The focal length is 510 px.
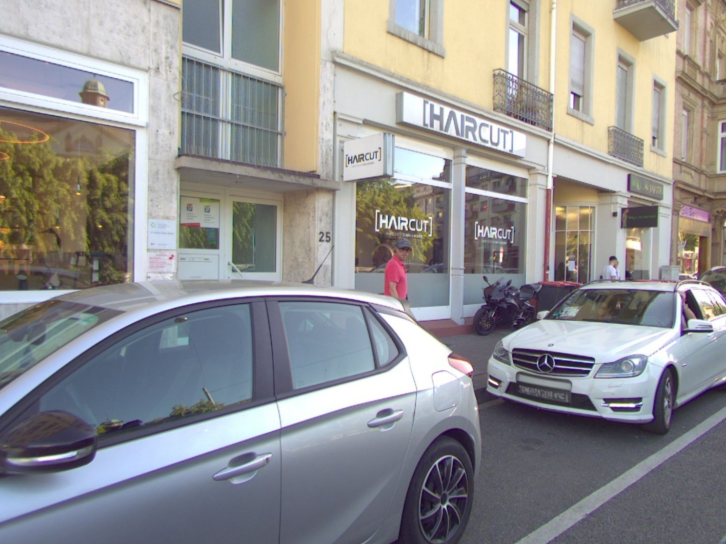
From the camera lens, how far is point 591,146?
13.7 meters

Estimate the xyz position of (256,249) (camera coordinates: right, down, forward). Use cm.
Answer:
(-189, -39, 892)

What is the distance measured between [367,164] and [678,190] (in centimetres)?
1576

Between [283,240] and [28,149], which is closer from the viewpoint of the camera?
[283,240]

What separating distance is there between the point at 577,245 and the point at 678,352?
13.2m

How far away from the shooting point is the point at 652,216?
15.1 m

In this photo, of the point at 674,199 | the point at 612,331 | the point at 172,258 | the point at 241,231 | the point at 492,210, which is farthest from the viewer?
the point at 674,199

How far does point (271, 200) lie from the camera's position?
8.14 metres

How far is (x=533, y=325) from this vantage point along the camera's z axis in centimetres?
606

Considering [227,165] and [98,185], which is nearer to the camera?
[227,165]

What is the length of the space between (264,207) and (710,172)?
67.4ft

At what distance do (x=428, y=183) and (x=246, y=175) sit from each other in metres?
3.95

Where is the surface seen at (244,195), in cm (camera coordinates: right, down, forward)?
(-184, -114, 780)

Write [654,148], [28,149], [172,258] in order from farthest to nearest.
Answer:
1. [654,148]
2. [28,149]
3. [172,258]

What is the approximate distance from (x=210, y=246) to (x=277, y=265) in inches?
45.2

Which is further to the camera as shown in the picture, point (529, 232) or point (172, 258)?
point (529, 232)

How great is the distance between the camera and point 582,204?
17.2 m

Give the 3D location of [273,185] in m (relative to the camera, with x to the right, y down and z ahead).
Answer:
(-1.39, -1.28, 7.81)

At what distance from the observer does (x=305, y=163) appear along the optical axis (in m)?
7.83

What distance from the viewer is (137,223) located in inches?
232

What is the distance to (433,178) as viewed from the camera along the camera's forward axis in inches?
387

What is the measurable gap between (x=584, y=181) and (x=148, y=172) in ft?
43.7

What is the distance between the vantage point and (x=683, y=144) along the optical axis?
19.1 m
